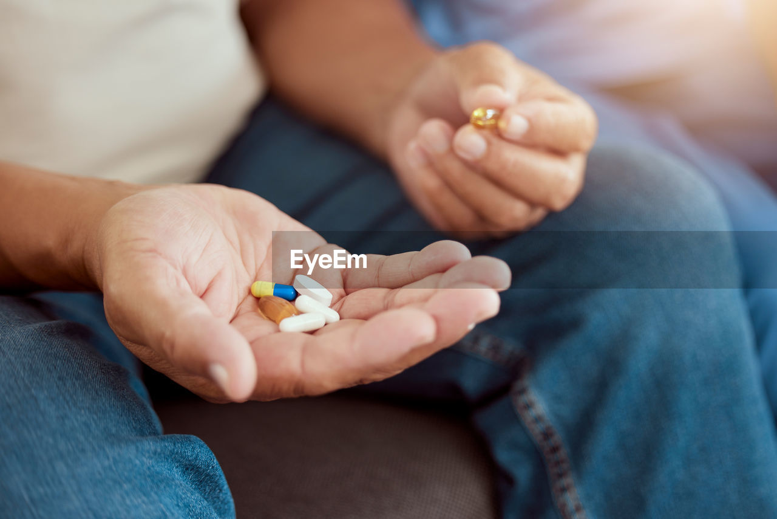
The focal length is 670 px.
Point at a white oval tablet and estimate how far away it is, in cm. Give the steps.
Position in the image: (303, 322)
Opposite edges: (278, 325), (325, 319)
Size in pixels = sqrt((325 - 278)^2 + (325 - 319)^2) = 47 px
Actual size: about 1.9 cm
Distance from the camera = focal length * actual size / size in pixels = 670 * 1.9 / 47 = 27.1 cm
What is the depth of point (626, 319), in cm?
38.8
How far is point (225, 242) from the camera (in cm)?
29.6
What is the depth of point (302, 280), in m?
0.296
